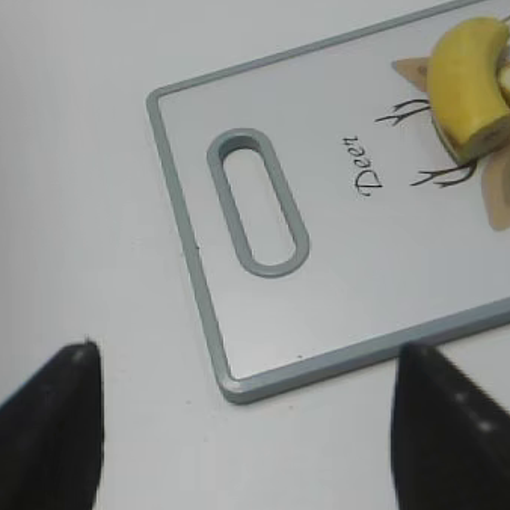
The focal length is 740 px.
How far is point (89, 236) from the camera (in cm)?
41.5
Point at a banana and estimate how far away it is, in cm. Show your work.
Position in the image: (474, 119)
Endpoints: (429, 93), (498, 88)
Size in the image = √((498 − 429)² + (93 − 88)²) = 69 px
Physical size ≈ 3.5 cm
Depth = focal length × physical size ÷ size in the image = 740 × 3.5 ÷ 69 = 37.5 cm
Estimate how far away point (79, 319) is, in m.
0.382
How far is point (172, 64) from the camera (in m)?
0.495
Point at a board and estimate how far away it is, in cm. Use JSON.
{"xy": [411, 246], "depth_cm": 37.4}
